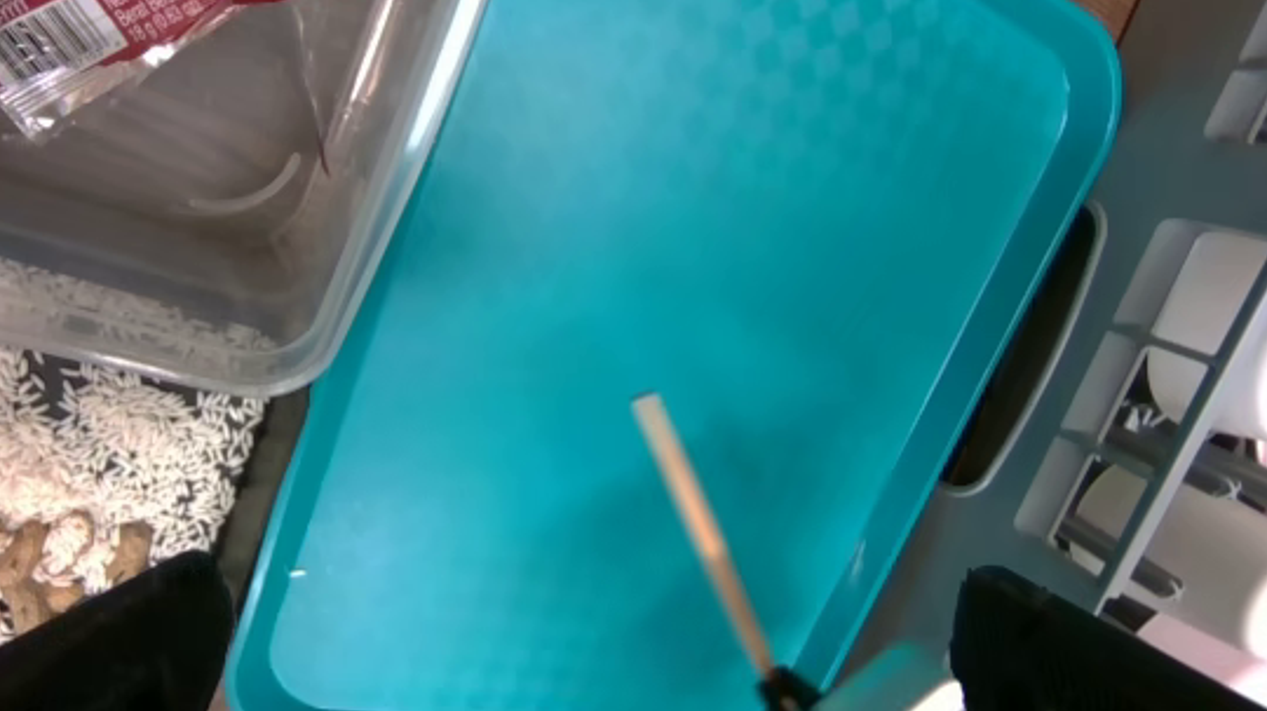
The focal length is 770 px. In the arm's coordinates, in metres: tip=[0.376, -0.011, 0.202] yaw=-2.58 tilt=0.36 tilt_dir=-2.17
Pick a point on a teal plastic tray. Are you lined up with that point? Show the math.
Teal plastic tray: pixel (770, 146)
Where the gripper would land: (409, 248)
Offset right in the image ≈ 0.148 m
Offset up in the image ≈ 0.034 m
Image right, in the arm's axes = (cos(yaw), sin(yaw)) = (cos(-2.58), sin(-2.58)) = (-0.846, -0.533)
Image up, in the arm's axes = (-sin(yaw), cos(yaw)) = (0.533, -0.846)
Move = offset right · image right + offset up · image up = 0.148 · (-0.846, -0.533) + 0.034 · (0.533, -0.846) = (-0.107, -0.108) m
Goal = tip + move = (0.376, -0.011) + (-0.107, -0.108) = (0.269, -0.119) m
Distance to move = √((-0.107)² + (-0.108)²) = 0.152 m
Lined up (within 0.02 m)? 0.152 ≥ 0.02, so no
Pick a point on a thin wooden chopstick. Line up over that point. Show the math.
Thin wooden chopstick: pixel (651, 414)
Where the gripper would land: (409, 248)
Offset right in the image ≈ 0.098 m
Offset up in the image ≈ -0.079 m
Image right, in the arm's axes = (cos(yaw), sin(yaw)) = (cos(-2.58), sin(-2.58)) = (-0.846, -0.533)
Image up, in the arm's axes = (-sin(yaw), cos(yaw)) = (0.533, -0.846)
Move = offset right · image right + offset up · image up = 0.098 · (-0.846, -0.533) + (-0.079) · (0.533, -0.846) = (-0.125, 0.015) m
Goal = tip + move = (0.376, -0.011) + (-0.125, 0.015) = (0.251, 0.004) m
Distance to move = √((-0.125)² + 0.015²) = 0.126 m
Lined up before the move (within 0.02 m)? 0.126 ≥ 0.02, so no
